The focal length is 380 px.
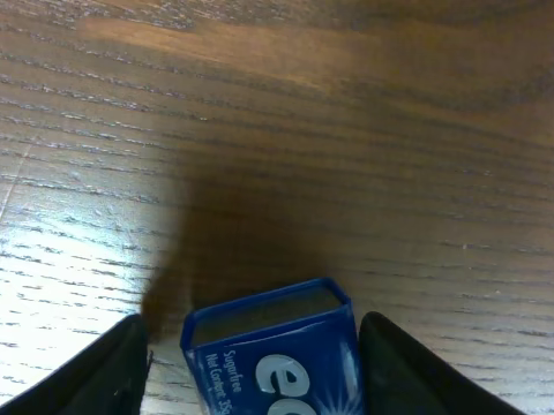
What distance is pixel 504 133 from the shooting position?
0.102m

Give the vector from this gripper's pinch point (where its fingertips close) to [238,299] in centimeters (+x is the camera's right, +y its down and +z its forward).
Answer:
(-0.3, -1.0, 0.3)

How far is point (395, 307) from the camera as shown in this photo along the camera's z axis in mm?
106

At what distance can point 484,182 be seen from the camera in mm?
104

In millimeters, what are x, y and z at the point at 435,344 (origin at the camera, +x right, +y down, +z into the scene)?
(45, 39, 110)

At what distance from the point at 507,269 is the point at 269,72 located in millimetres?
85

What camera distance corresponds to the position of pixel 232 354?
0.259 ft

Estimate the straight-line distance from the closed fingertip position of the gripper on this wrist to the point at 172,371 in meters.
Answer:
0.024

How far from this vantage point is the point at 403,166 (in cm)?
10.0

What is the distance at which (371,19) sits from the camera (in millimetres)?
92

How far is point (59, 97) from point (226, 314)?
2.59 inches

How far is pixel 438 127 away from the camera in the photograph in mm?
99

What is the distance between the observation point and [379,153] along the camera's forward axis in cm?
9.8

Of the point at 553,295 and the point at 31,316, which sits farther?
the point at 553,295

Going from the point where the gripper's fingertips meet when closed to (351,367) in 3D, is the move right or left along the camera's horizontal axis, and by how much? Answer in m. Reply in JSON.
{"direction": "right", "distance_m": 0.024}

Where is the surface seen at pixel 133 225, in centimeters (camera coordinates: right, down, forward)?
(-3.6, 0.5, 9.2)

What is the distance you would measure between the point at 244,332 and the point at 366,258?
0.132 ft

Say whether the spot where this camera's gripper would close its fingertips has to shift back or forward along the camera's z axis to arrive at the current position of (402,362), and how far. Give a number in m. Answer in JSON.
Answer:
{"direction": "back", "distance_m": 0.023}

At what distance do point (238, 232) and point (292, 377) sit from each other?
36 mm

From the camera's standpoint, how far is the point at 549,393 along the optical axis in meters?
0.118

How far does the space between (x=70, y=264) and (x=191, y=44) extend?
62 millimetres

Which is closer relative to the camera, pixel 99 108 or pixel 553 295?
pixel 99 108

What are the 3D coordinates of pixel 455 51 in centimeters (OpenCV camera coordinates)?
(4.5, -3.9, 9.7)

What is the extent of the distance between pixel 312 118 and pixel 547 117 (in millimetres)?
63
